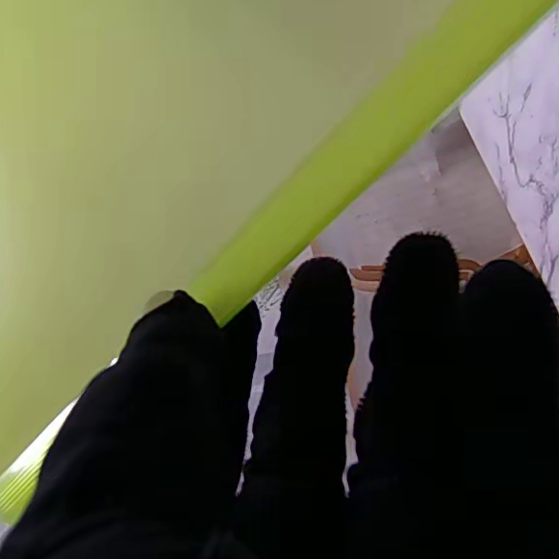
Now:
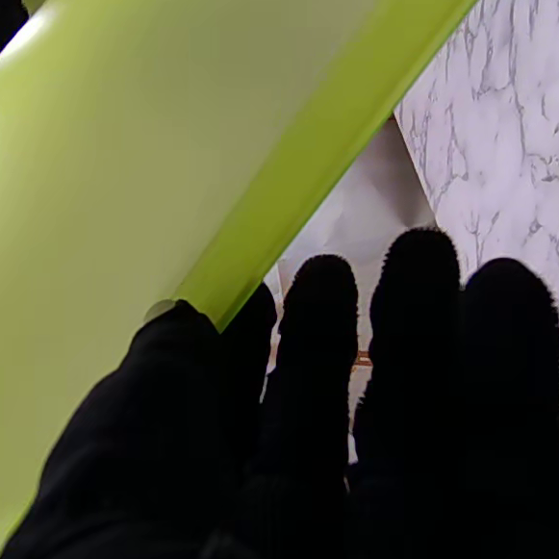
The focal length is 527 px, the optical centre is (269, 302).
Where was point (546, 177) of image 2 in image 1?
out of view
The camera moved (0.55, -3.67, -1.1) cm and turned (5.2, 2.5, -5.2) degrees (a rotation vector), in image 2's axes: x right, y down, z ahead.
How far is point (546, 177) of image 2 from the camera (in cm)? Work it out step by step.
In image 1: out of view, so can't triangulate
Depth ≈ 35.6 cm
